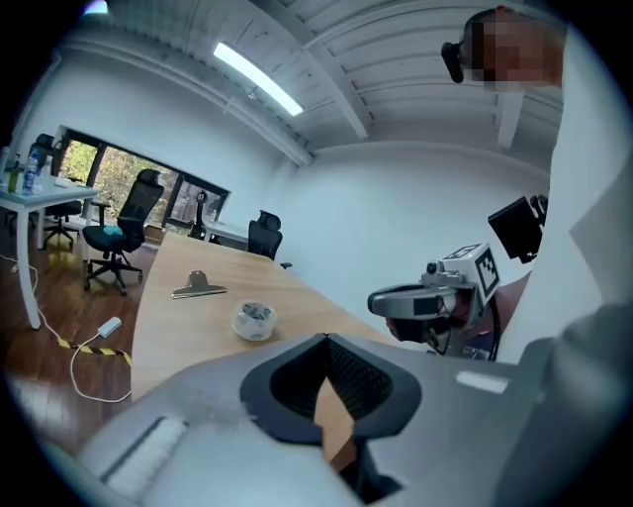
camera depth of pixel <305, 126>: 218.1 centimetres
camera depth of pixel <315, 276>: 185.0 centimetres
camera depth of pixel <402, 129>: 139.1 centimetres
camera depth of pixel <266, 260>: 115.5 centimetres
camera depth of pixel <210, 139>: 183.1 centimetres
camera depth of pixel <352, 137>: 184.8 centimetres
